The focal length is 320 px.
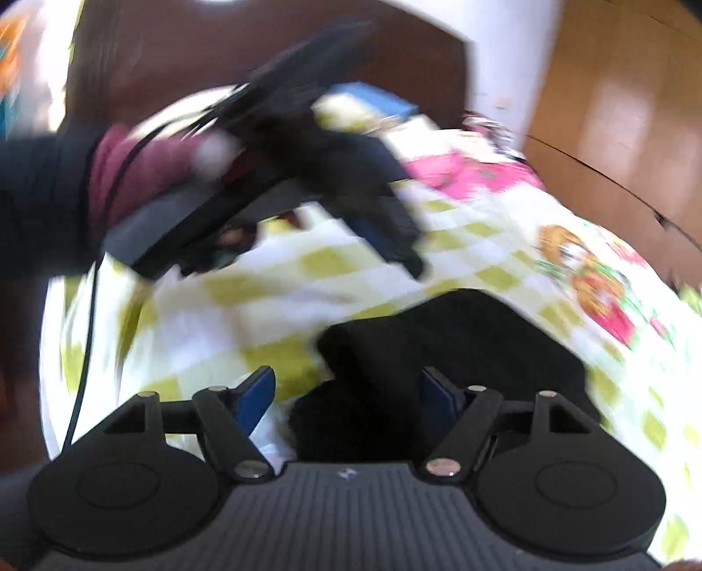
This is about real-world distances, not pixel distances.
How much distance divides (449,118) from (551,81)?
123.0cm

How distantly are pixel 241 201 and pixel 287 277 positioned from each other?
0.634 ft

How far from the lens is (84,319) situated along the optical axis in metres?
0.250

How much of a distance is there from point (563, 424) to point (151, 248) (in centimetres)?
18.1

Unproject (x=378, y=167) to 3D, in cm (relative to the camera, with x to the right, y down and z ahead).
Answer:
(1.6, -6.3, 15.3)

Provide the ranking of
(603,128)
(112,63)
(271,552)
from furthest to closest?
1. (603,128)
2. (112,63)
3. (271,552)

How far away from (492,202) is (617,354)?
1.418 ft

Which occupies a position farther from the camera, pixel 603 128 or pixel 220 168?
pixel 603 128

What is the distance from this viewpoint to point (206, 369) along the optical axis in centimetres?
23.1

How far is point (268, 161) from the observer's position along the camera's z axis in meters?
0.144

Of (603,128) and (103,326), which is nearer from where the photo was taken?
(103,326)

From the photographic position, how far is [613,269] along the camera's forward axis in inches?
26.52

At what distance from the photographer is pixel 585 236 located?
751 millimetres

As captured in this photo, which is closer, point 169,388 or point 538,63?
point 169,388

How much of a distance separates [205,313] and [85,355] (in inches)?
4.94

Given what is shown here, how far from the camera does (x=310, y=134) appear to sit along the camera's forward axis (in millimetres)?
139

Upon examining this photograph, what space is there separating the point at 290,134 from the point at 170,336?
200 mm

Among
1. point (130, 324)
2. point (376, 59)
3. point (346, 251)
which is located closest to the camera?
point (130, 324)

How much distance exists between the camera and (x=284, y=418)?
0.211 m

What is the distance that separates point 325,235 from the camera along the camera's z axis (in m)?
0.419

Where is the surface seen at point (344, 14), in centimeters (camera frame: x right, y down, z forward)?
(-0.7, -89.6, 76.0)

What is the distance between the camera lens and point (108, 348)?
0.233 meters

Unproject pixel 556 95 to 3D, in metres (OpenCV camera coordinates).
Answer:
(1.429, -1.358, 1.572)
